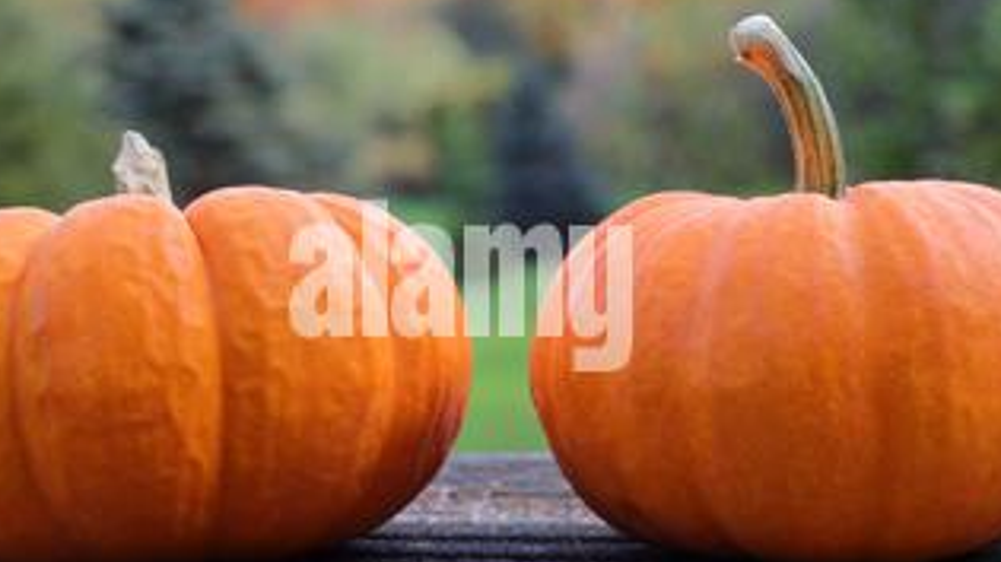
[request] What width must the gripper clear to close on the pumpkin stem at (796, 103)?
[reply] 0.6 centimeters
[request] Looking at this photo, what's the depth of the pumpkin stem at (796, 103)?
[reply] 36.9 centimeters
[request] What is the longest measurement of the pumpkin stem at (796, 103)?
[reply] 2.9 centimeters
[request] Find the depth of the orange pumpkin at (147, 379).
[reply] 36.0 centimeters
